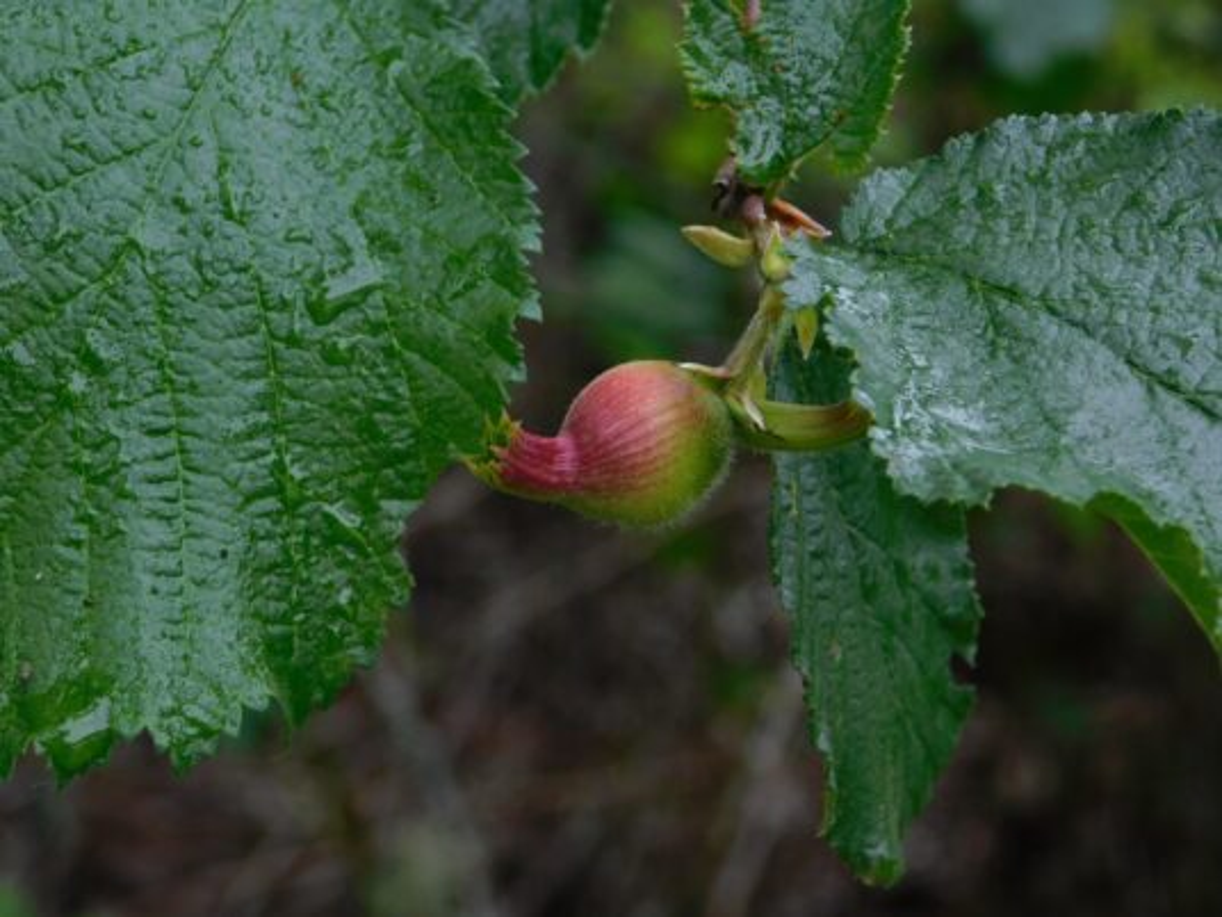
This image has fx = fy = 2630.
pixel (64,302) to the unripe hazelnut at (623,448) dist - 2.3 inches
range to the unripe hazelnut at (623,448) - 10.8 inches
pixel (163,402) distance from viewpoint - 10.7 inches
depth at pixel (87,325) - 10.6 inches
